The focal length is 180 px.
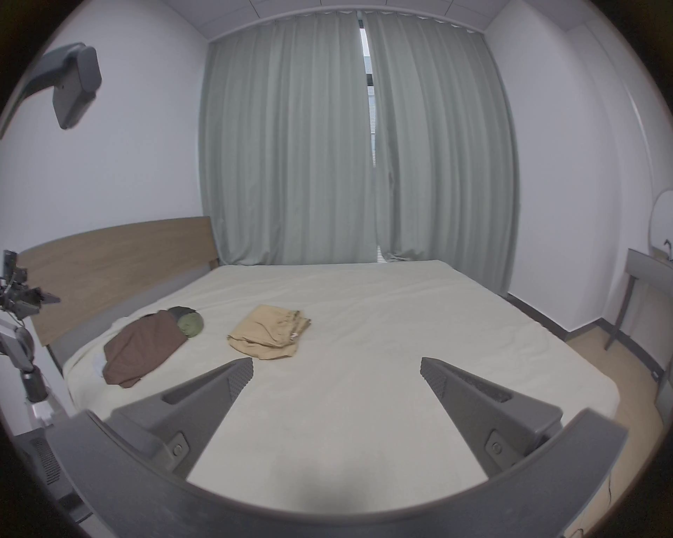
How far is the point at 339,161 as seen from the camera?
1.244 m

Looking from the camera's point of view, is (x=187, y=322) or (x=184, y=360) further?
(x=187, y=322)

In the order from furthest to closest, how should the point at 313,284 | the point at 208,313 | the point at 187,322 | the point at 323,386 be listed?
1. the point at 313,284
2. the point at 208,313
3. the point at 187,322
4. the point at 323,386

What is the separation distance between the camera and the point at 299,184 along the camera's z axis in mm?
1324

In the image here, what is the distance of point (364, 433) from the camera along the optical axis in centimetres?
27.2

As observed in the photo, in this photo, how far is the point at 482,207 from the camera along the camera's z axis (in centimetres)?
120.7

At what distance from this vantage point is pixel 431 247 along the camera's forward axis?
1427 millimetres

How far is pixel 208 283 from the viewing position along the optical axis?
1.093 meters

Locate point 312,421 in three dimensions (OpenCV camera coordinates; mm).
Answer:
(-47, 306, 299)

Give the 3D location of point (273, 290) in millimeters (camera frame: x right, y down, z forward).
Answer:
(-336, 114, 958)

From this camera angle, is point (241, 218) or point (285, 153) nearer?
point (285, 153)

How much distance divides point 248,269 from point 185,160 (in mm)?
1094

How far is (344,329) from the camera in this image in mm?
608

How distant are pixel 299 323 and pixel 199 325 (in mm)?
415

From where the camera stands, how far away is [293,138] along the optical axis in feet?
3.919

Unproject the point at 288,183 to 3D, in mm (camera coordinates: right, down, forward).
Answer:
(-368, -673, 1309)

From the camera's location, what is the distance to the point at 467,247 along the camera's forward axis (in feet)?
4.356

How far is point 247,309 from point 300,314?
286mm

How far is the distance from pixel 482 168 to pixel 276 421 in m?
1.930

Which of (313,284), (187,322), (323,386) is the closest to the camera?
(323,386)

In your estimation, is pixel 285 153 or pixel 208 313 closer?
pixel 208 313

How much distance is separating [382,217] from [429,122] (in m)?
0.880

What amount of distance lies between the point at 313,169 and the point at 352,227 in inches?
21.55
